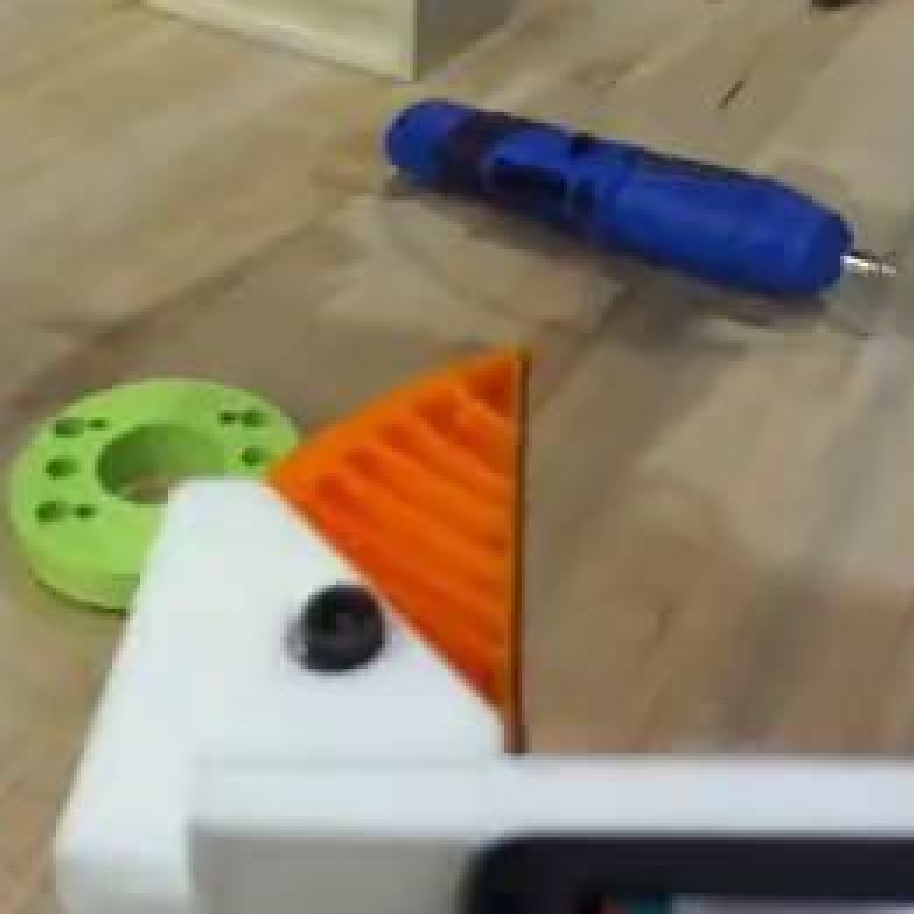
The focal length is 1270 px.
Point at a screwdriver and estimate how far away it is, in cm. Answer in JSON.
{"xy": [719, 222], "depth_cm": 50.4}
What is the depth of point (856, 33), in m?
0.783
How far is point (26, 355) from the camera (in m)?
0.459
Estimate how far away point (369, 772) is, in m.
0.105
